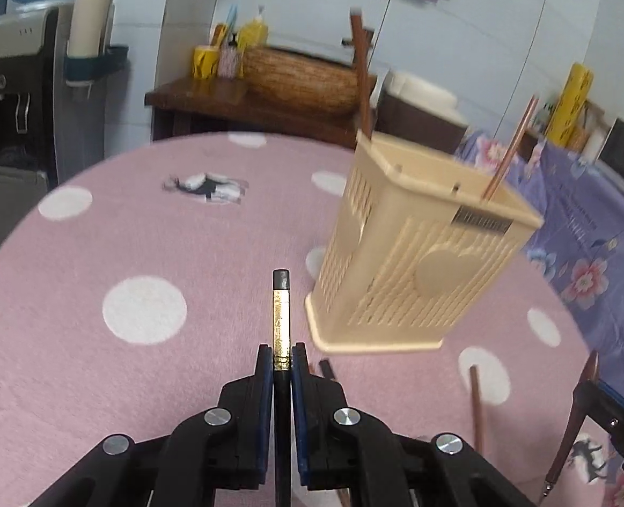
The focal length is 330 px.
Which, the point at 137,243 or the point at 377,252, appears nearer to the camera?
the point at 377,252

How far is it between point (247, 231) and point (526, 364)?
357 millimetres

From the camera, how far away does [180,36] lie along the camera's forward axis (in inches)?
29.86

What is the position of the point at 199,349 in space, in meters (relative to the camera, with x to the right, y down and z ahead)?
(-0.082, 0.070, 0.224)

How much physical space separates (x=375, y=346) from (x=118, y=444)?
236 mm

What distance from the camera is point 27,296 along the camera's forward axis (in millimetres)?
198

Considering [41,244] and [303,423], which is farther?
[41,244]

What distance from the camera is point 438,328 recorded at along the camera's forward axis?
27.2 centimetres

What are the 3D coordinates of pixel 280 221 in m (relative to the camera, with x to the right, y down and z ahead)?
(-0.036, -0.037, 0.380)

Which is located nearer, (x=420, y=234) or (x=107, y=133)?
(x=420, y=234)

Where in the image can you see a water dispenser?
(13, 97)

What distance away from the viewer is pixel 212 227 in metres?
0.34

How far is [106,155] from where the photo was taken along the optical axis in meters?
0.85

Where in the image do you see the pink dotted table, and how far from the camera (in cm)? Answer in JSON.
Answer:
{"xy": [153, 242], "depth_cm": 29.4}

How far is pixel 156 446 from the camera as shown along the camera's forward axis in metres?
0.06

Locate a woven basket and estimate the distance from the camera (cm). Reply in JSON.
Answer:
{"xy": [303, 81], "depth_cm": 71.8}

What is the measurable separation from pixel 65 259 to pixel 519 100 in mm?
1504

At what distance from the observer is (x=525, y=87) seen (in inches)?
40.02

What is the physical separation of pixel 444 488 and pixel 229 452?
0.05m

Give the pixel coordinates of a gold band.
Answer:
[280,318]

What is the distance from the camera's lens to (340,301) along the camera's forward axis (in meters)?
0.23
